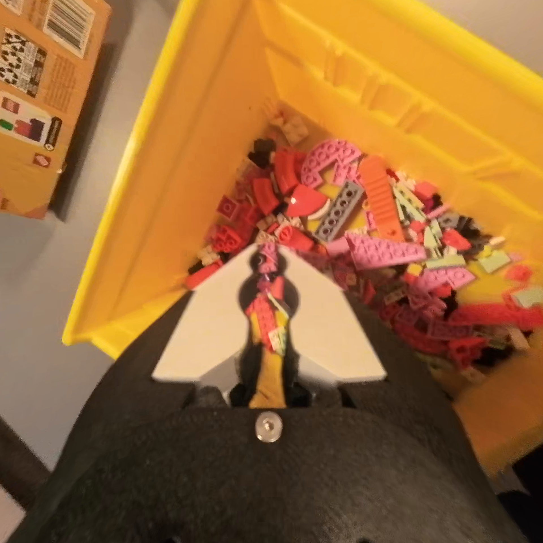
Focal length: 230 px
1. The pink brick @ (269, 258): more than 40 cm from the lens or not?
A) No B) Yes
A
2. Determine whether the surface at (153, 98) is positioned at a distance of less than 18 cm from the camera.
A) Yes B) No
A
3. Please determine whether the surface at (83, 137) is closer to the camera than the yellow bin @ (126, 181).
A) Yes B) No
B
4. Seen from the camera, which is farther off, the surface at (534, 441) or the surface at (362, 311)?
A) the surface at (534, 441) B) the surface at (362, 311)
A
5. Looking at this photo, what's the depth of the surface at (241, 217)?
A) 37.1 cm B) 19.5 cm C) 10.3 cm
B
